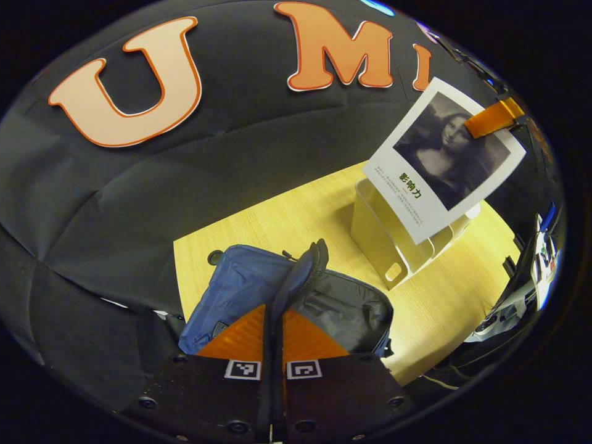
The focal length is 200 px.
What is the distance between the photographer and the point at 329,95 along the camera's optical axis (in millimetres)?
407

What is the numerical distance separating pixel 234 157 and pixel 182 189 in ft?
0.554

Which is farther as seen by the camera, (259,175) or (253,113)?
(259,175)

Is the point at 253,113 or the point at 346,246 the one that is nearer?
the point at 253,113

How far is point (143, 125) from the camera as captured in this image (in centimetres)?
25.6

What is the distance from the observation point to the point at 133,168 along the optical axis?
32.2 centimetres

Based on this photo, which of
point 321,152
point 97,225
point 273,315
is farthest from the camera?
point 321,152

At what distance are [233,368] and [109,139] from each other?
0.476 metres

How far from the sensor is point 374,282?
454 millimetres

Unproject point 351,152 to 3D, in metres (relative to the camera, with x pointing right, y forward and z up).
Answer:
(0.208, 0.655, 0.281)

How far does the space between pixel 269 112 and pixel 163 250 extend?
0.586 metres

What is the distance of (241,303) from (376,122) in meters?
0.732

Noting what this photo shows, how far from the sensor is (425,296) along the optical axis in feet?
1.332

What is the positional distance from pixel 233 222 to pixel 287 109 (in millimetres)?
423

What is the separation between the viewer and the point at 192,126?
321mm

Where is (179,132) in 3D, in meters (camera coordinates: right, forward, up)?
(-0.233, 0.317, 0.217)

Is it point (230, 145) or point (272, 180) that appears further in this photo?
point (272, 180)

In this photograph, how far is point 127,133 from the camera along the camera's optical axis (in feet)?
0.819

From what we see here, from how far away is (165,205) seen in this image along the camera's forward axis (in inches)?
17.86

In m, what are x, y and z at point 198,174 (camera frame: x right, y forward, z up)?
(-0.240, 0.440, 0.138)

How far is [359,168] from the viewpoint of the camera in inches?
29.14

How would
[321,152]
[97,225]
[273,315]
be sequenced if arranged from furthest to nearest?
[321,152] > [97,225] > [273,315]

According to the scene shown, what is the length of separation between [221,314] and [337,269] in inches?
12.12
